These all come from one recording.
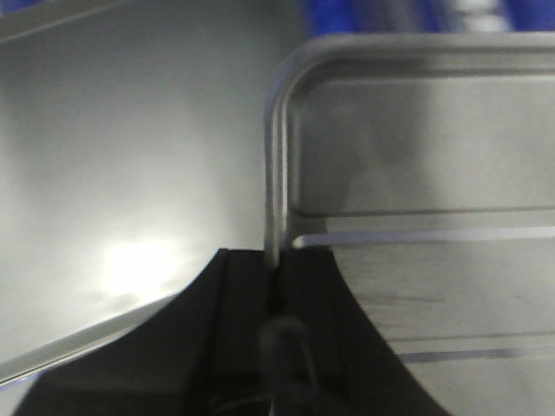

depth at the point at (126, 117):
0.309 m.
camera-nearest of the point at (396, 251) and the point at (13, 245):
The point at (396, 251).
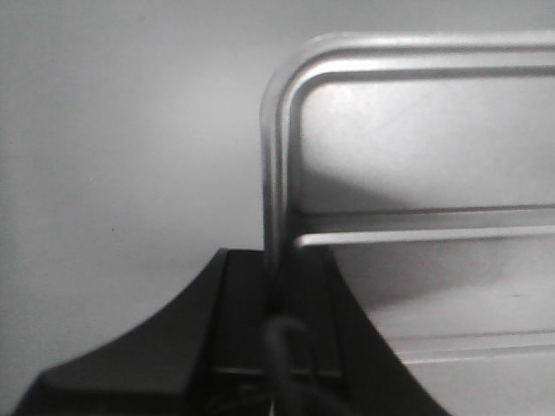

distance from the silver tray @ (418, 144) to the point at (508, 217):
0.037 m.
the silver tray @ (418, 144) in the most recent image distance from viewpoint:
0.132 m.
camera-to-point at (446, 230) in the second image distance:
0.124 m.
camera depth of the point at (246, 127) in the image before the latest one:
0.296 m.
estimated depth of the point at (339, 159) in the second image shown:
0.130 m.
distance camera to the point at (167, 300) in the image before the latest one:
0.293 m.
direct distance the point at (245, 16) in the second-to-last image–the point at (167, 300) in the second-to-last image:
0.207 m.
